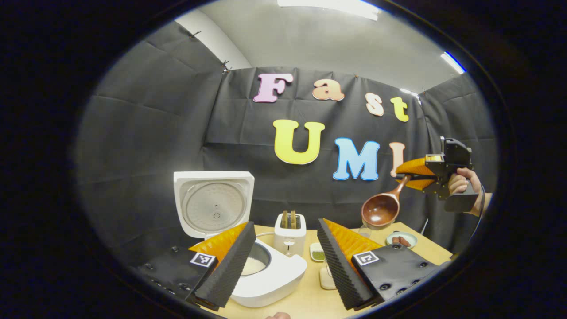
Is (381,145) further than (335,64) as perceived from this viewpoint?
No

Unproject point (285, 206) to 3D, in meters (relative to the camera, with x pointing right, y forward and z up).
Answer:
(0.010, 0.942, -0.356)

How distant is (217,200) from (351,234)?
40.3 cm

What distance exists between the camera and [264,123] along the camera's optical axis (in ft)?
3.21

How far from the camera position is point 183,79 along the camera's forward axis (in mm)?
603

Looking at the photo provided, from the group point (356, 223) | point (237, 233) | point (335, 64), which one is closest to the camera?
point (237, 233)

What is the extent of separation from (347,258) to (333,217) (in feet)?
3.21

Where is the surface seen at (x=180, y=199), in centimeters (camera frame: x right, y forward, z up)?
(-27.7, 29.4, -11.4)

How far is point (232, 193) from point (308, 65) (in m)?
2.69

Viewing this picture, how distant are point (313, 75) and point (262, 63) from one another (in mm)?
1869

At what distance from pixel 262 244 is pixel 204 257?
0.46m

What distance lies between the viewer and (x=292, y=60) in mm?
1928

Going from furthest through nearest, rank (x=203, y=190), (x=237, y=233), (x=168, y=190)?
1. (x=168, y=190)
2. (x=203, y=190)
3. (x=237, y=233)

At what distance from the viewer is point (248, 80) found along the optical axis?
100.1 cm

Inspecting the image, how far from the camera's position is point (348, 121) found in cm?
93.5

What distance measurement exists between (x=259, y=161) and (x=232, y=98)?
0.65 metres

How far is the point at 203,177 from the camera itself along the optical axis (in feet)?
1.07

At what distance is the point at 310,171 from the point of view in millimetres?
943

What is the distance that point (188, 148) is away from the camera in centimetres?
80.5

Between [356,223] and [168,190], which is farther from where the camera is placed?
[356,223]

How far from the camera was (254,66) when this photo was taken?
7.261 feet

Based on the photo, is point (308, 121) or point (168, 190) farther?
point (308, 121)

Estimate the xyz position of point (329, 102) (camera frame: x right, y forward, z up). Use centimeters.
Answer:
(34.8, 95.1, 51.7)
